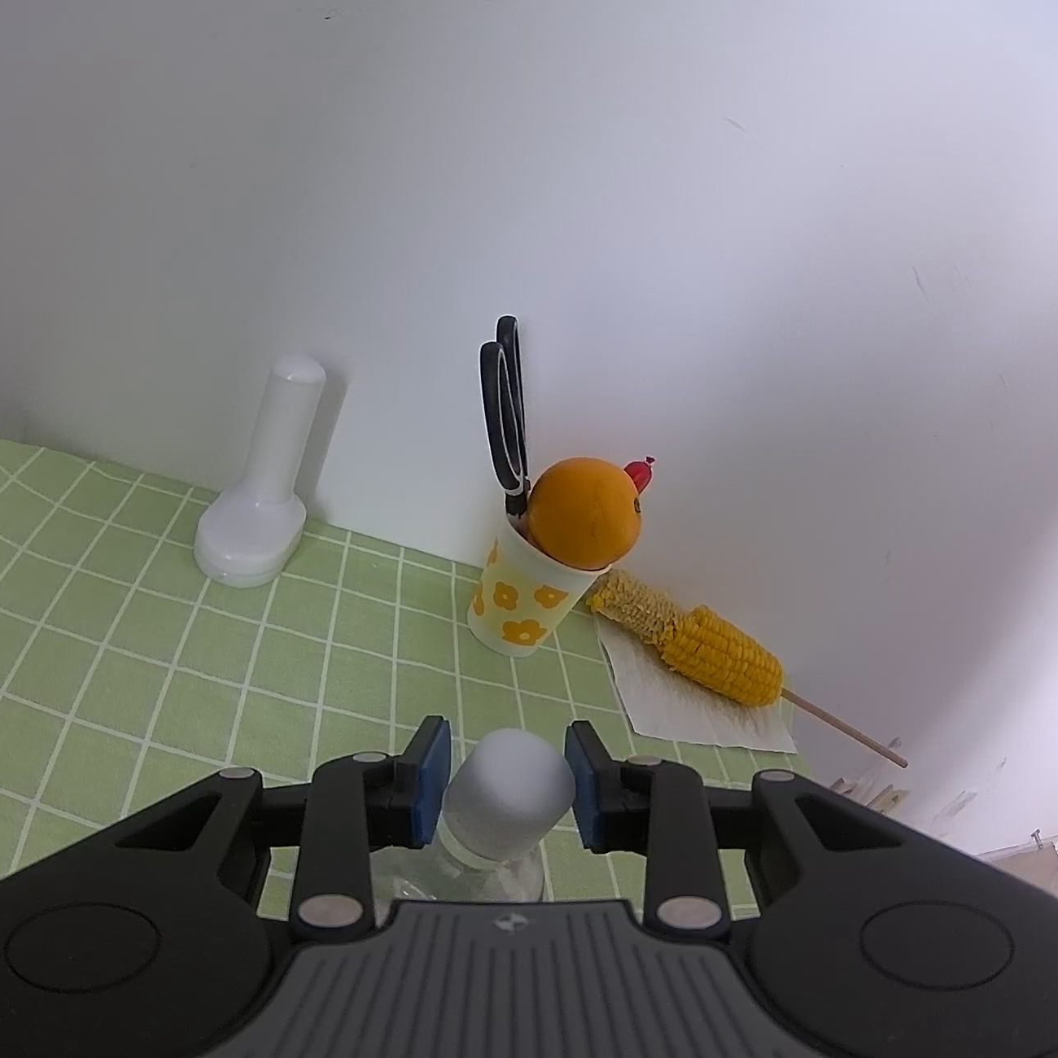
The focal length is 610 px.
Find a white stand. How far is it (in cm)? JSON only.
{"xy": [246, 538], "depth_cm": 32.0}
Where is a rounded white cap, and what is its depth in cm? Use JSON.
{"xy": [512, 788], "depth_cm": 12.6}
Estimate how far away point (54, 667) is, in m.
0.225
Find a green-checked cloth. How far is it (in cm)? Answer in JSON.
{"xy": [55, 670], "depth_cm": 22.4}
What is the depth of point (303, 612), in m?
0.332
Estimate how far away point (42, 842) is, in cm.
16.8
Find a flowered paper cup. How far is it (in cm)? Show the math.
Location: (526, 592)
Edges: (481, 576), (563, 617)
Span in the image = √((563 - 481)² + (617 - 576)²) = 92 px
Physical span ≈ 5.5 cm
Distance from the camera = focal length × physical span / span in the image = 610 × 5.5 / 92 = 36.5 cm
